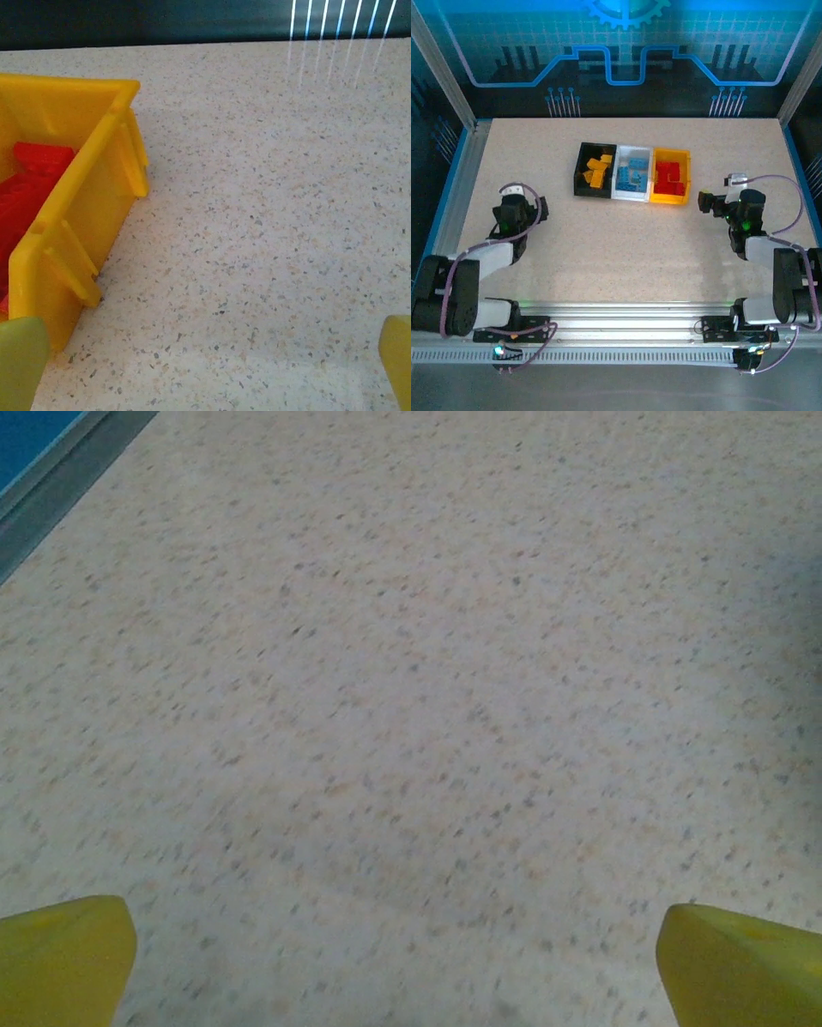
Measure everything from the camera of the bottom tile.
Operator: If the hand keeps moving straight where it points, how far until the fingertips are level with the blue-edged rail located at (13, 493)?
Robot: It's 0.259 meters.
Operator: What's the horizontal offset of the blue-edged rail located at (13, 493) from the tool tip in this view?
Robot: Around 0.220 meters left.
